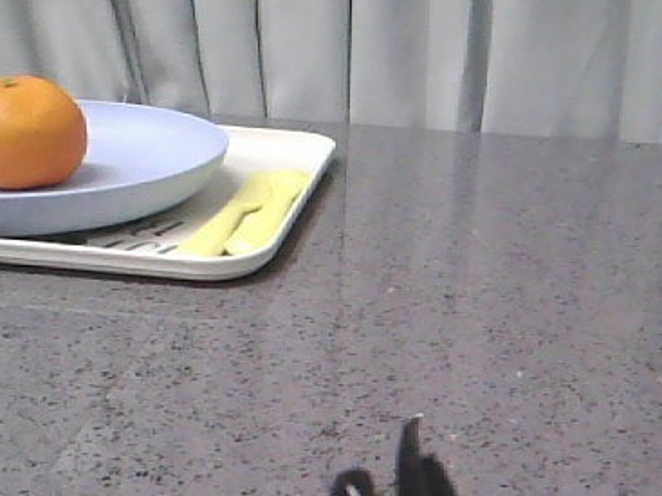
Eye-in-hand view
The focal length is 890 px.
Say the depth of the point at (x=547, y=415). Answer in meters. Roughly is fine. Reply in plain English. I'd say 0.32 m.
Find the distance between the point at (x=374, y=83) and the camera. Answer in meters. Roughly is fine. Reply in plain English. It's 0.74 m away.
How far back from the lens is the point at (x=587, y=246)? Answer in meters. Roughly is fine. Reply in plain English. The camera is 0.48 m from the point at (x=587, y=246).
